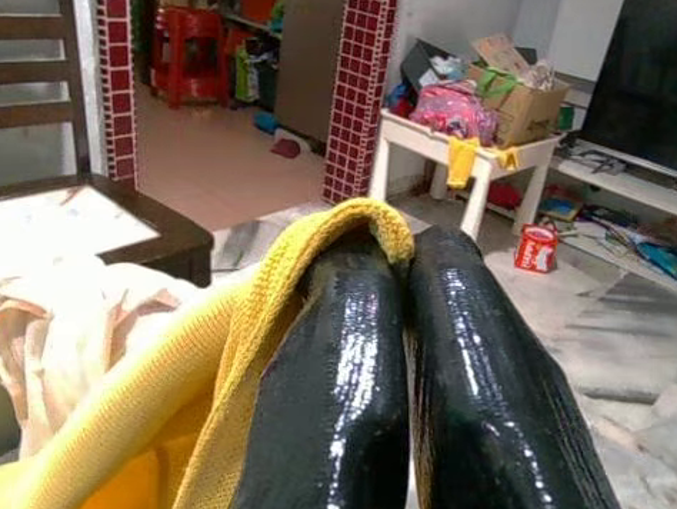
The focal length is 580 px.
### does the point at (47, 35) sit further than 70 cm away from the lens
Yes.

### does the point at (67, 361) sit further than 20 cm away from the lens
Yes.

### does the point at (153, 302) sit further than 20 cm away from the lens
Yes.

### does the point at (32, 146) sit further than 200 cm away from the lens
No.

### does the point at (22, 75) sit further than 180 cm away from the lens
No.

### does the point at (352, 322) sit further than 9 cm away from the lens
No.

